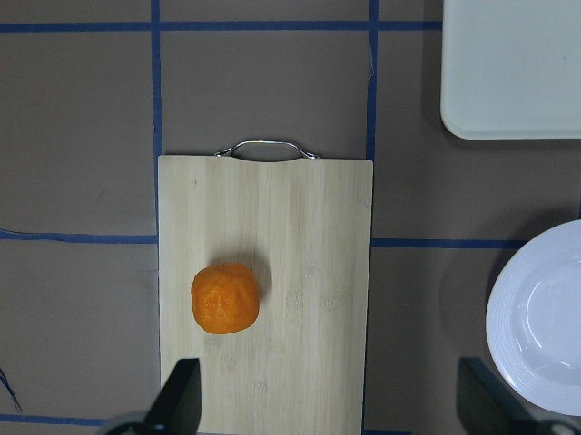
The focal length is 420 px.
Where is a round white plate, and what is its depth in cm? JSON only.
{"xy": [533, 314], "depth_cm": 47.4}
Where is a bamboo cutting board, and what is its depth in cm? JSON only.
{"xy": [293, 219], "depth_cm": 47.7}
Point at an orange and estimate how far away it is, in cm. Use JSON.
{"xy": [224, 287], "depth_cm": 42.1}
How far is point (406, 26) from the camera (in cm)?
45.9
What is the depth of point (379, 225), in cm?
48.4
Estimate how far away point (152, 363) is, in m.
0.519
